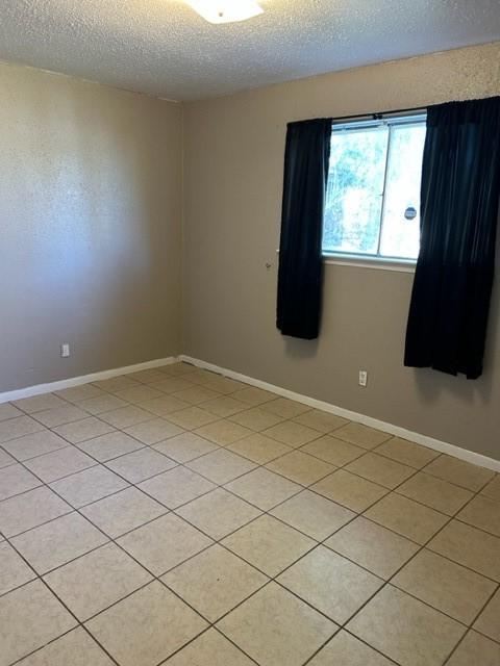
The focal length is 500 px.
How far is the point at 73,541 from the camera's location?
220 cm

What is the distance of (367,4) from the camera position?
2273 mm

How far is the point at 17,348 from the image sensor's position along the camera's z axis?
3773 mm

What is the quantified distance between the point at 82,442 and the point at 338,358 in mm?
1858

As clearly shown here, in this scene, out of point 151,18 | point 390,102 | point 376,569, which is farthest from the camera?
point 390,102

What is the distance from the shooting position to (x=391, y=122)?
3125mm

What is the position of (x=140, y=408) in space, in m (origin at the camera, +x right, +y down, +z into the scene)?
(-0.83, 0.57, 3.73)

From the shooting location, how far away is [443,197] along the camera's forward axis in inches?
114

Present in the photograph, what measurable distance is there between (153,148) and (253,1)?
2.37m

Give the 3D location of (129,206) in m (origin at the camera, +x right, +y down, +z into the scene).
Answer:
(-1.03, -1.08, 4.24)

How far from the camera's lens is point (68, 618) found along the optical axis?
1.78 metres

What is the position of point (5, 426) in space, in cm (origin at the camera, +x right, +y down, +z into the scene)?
(-165, 63, 334)

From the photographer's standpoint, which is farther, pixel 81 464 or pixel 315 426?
pixel 315 426

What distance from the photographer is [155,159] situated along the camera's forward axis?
4348 millimetres

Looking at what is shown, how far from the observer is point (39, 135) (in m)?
3.60

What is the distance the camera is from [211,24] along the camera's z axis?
254 cm

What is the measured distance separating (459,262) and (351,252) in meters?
0.83

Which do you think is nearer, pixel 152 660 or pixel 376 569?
pixel 152 660

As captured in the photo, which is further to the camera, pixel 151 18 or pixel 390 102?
pixel 390 102

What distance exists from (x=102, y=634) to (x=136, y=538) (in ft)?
1.73

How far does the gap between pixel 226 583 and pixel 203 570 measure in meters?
0.12

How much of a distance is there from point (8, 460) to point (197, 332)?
220cm

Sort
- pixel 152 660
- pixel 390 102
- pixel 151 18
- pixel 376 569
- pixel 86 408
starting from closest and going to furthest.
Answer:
pixel 152 660 → pixel 376 569 → pixel 151 18 → pixel 390 102 → pixel 86 408
